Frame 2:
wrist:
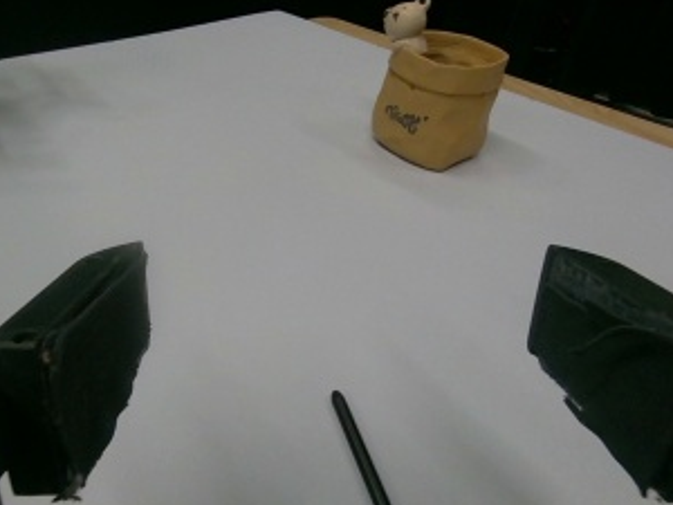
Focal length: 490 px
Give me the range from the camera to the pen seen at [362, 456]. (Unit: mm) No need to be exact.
183 mm

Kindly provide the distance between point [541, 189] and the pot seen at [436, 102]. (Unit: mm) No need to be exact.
97 mm

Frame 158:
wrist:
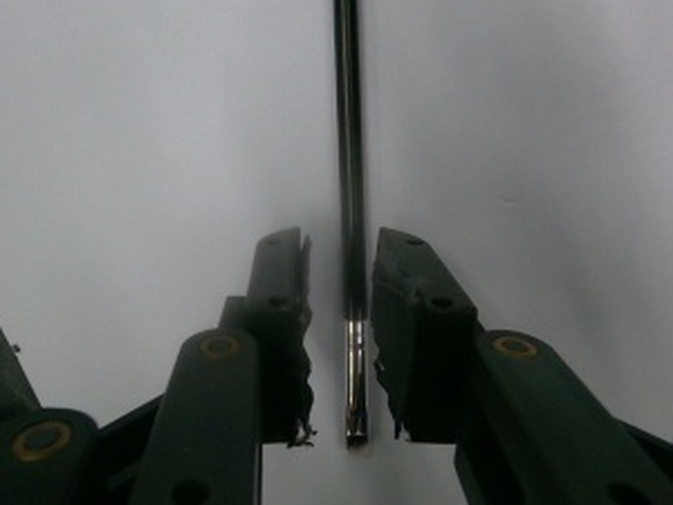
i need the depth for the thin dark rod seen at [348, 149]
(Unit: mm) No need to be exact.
119 mm

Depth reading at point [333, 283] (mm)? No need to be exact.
117 mm

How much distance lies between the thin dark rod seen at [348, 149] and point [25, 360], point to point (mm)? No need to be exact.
102 mm

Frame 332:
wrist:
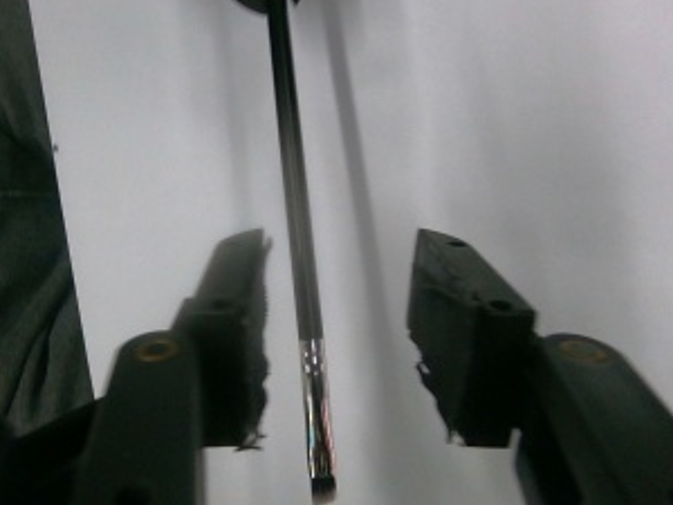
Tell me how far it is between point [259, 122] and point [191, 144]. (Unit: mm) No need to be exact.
26 mm

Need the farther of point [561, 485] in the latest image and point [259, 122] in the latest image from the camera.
point [259, 122] in the latest image

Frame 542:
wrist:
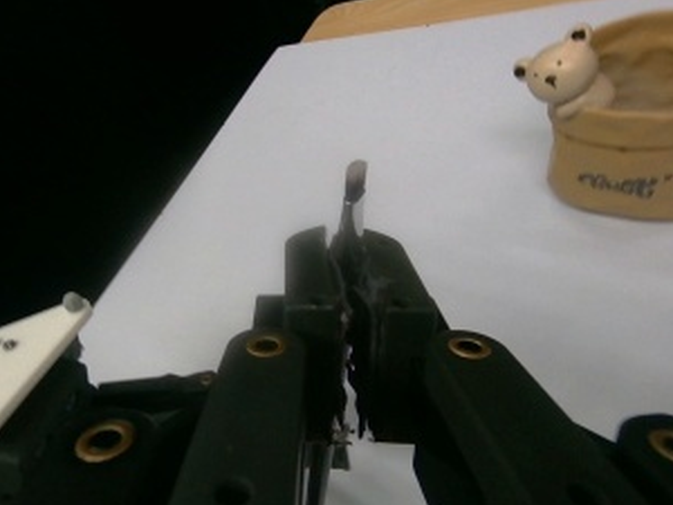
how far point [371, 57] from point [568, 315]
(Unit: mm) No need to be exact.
319 mm

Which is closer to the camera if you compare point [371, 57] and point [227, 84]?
point [371, 57]

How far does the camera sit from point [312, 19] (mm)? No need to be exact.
1530 mm

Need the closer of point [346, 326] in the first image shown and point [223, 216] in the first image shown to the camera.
point [346, 326] in the first image shown

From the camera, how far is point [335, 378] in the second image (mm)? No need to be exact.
127 mm

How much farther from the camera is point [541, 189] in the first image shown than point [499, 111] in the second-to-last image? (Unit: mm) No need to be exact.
177 mm

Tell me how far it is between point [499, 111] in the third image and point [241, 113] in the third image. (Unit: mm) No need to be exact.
90 mm

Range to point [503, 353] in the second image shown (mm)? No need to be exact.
69 mm

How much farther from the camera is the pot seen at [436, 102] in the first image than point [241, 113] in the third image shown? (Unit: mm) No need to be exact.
156 mm

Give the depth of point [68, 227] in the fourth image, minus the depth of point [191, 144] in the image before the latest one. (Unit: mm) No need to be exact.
730 mm

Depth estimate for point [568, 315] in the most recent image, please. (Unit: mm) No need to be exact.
256 mm

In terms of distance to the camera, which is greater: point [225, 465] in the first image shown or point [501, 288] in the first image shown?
point [501, 288] in the first image shown

